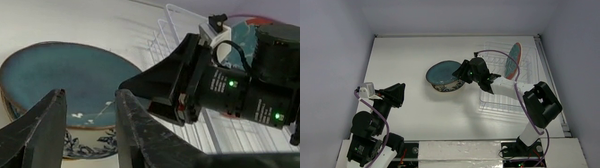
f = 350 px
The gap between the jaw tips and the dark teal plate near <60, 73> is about 391 mm.
